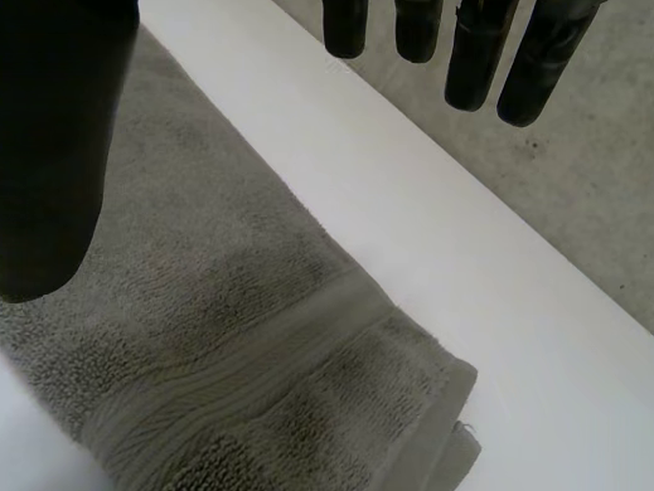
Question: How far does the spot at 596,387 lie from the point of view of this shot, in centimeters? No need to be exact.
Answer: Estimated at 41 centimeters.

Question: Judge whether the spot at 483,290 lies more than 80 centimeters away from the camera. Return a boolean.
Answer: False

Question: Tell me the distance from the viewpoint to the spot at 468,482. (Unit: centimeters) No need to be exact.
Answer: It's about 26 centimeters away.

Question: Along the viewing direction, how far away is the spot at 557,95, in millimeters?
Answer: 572 millimeters from the camera.

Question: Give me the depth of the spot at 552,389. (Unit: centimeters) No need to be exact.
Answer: About 37 centimeters.

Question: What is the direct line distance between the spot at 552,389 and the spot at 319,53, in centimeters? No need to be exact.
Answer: Best guess: 51 centimeters.

